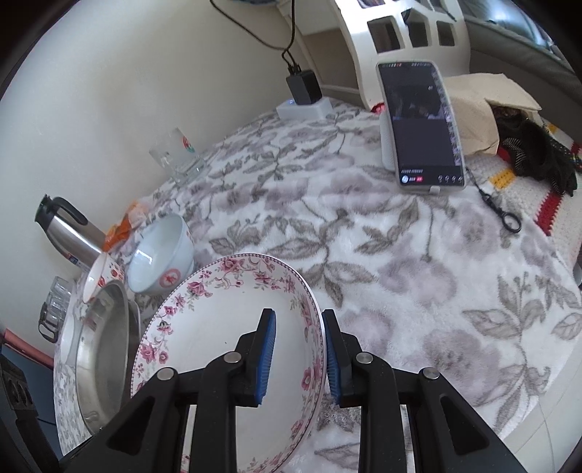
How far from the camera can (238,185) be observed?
326 mm

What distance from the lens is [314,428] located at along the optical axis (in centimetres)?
13.0

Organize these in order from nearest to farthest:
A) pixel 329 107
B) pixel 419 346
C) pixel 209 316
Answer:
pixel 419 346 < pixel 209 316 < pixel 329 107

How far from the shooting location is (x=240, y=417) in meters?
0.122

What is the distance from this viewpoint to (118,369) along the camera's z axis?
196mm

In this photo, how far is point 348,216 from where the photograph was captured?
0.215 meters

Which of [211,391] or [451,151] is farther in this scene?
[451,151]

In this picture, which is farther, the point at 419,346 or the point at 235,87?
the point at 235,87

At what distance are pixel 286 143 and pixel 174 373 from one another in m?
0.365

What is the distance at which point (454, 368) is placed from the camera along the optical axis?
0.374 ft

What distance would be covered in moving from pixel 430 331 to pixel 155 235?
341 mm

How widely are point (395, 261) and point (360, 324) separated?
60 millimetres

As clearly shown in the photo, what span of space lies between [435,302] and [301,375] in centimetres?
11.2

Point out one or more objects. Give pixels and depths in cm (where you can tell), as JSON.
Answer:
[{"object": "red-rimmed bowl", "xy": [100, 276]}, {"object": "floral cloth", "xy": [400, 276], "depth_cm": 16.6}, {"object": "large steel plate", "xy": [106, 364]}, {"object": "stand", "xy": [387, 144], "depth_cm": 20.0}, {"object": "plugged-in charger", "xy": [303, 88], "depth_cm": 31.6}]

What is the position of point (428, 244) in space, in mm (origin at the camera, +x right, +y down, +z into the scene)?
(115, -10, 169)

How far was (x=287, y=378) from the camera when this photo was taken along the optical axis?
4.81 inches

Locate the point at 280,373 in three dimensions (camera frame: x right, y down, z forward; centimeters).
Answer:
(-0.9, 7.4, 12.8)

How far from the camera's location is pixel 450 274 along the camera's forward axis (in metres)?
0.149
